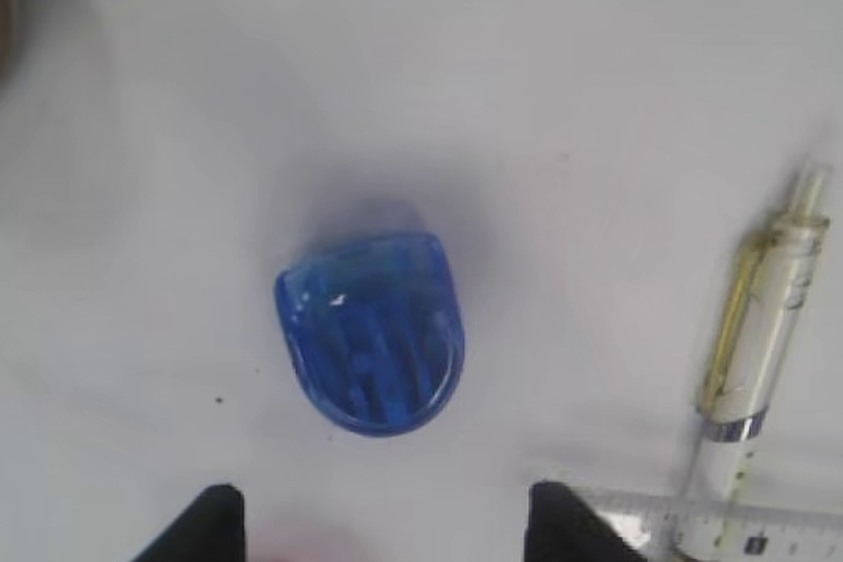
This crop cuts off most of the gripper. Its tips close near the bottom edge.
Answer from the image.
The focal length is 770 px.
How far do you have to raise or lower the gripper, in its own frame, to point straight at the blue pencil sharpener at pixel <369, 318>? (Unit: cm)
up: 2.1 cm
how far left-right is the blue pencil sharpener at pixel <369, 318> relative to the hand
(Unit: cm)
left: 0.3 cm
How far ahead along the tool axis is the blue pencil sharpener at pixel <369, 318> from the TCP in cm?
~4.4 cm
